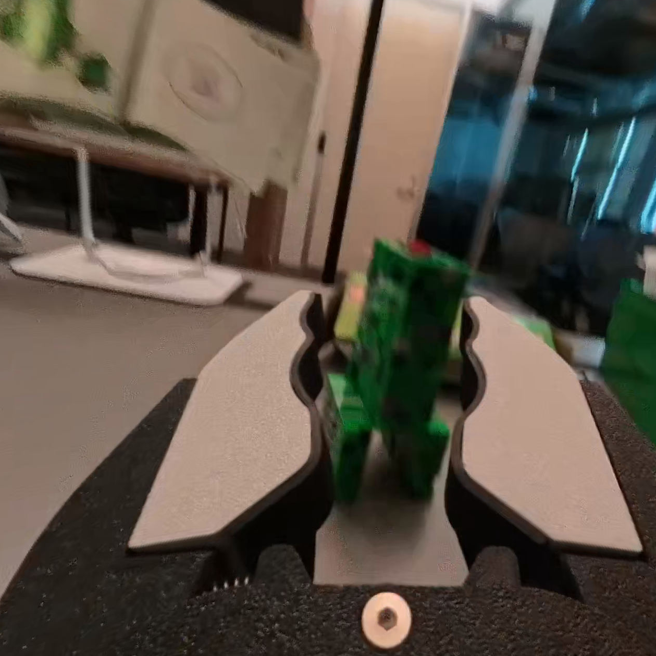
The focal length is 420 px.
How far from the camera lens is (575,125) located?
13.944 ft

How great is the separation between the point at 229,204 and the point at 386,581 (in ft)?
12.866

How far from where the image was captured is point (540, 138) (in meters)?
3.898

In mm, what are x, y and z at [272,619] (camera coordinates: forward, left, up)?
(51, 6, -34)

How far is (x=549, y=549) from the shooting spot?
5.7 cm

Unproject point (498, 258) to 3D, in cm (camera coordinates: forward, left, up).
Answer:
(322.7, -141.2, 57.2)

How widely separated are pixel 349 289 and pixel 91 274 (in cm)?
32.3

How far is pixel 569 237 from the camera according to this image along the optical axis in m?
3.328

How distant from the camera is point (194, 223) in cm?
213.5

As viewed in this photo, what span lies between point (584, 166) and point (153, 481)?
5.674m

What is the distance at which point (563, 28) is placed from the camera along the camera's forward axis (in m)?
3.485

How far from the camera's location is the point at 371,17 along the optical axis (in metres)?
1.432

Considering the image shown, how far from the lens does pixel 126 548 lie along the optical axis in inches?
2.57

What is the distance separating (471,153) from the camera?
11.917 ft

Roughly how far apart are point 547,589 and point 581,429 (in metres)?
0.029

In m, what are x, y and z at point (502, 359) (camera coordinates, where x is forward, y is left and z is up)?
(0.092, -0.041, -0.007)
